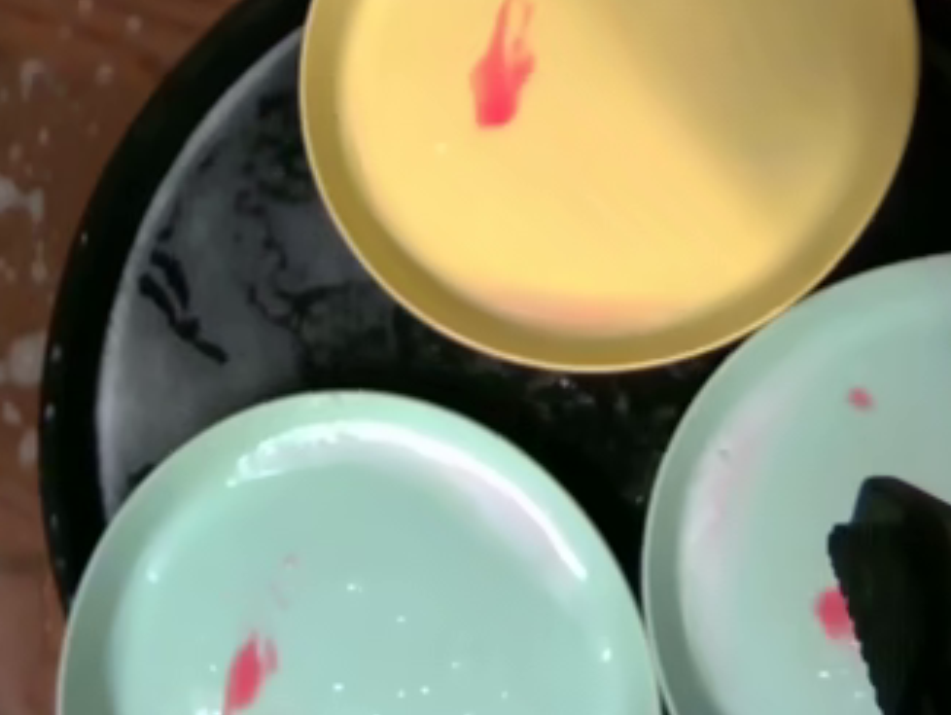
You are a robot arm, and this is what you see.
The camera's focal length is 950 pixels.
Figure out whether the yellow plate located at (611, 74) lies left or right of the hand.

Right, no doubt.

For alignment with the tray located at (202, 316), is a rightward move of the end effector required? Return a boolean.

false

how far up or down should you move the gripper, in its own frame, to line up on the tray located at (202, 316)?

You'd move 10.4 centimetres down.

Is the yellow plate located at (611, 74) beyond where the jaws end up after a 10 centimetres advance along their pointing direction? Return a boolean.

true

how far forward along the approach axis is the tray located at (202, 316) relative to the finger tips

The tray located at (202, 316): 23.1 centimetres.

